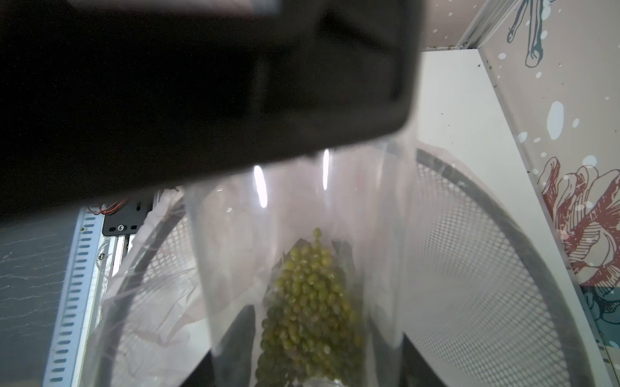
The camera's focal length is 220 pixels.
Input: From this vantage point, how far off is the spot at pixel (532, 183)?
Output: 45.0 centimetres.
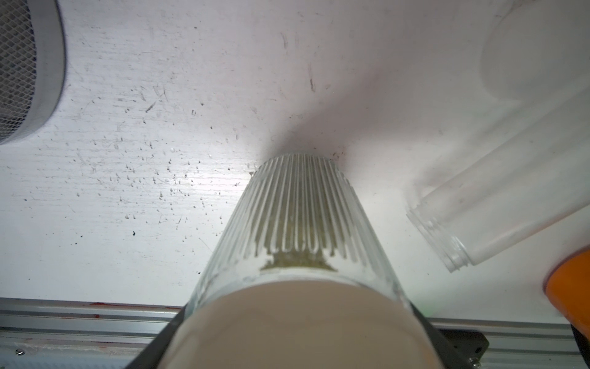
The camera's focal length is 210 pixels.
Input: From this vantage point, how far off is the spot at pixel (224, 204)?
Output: 18.7 centimetres.
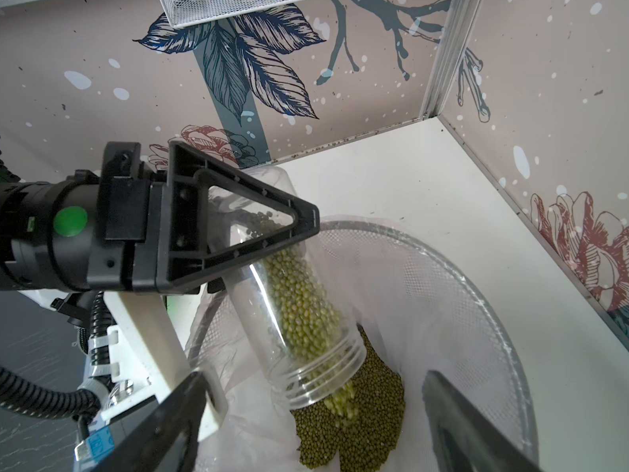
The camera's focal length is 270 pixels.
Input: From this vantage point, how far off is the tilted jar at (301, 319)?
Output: 14.7 centimetres.
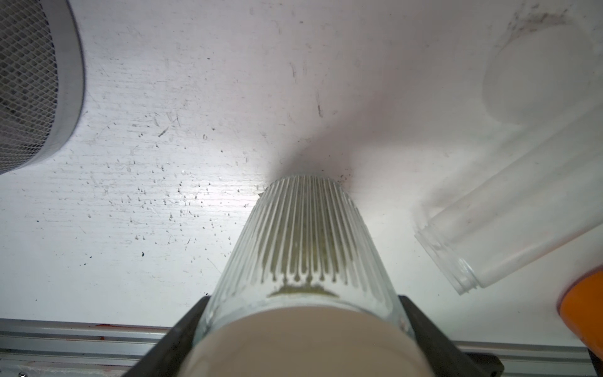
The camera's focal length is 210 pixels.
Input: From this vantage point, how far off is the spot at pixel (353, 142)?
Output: 16.5 centimetres.
